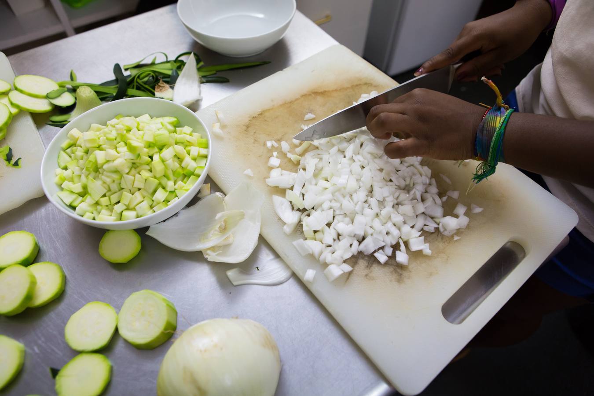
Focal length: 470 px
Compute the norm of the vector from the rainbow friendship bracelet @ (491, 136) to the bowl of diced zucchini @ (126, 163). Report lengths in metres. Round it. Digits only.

0.35

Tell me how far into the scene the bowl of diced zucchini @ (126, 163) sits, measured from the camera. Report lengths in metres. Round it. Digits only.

0.45

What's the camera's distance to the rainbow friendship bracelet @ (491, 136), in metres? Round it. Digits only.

0.44

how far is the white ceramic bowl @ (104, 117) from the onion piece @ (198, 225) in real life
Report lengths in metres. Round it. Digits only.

0.16

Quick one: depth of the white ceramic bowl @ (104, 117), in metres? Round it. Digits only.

0.51

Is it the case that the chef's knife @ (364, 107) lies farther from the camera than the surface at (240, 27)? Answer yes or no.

No

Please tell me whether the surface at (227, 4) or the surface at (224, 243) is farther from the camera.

surface at (227, 4)

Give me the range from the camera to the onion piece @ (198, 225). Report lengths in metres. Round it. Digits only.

0.48

